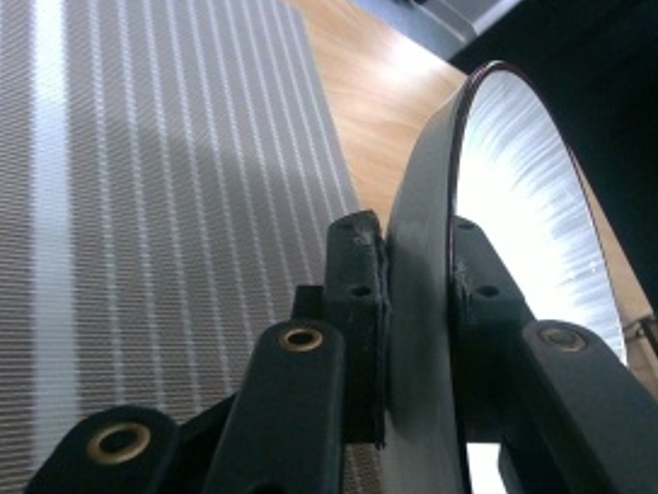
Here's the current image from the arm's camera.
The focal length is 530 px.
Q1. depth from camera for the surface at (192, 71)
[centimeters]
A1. Around 25.3 centimeters.

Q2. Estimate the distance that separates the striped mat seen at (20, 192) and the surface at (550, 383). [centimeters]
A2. Around 16.8 centimeters.

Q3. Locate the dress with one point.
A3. I can't tell, because I don't see any dress.

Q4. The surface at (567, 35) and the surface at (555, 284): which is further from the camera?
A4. The surface at (567, 35).

